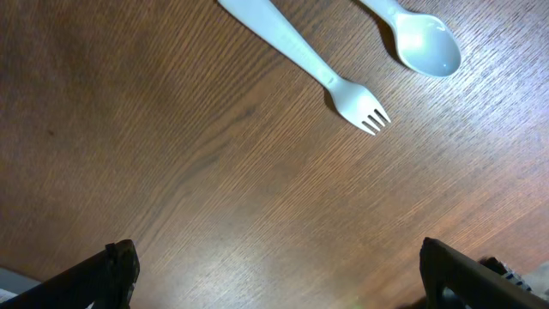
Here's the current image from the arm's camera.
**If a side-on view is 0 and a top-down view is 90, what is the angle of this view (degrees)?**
61 degrees

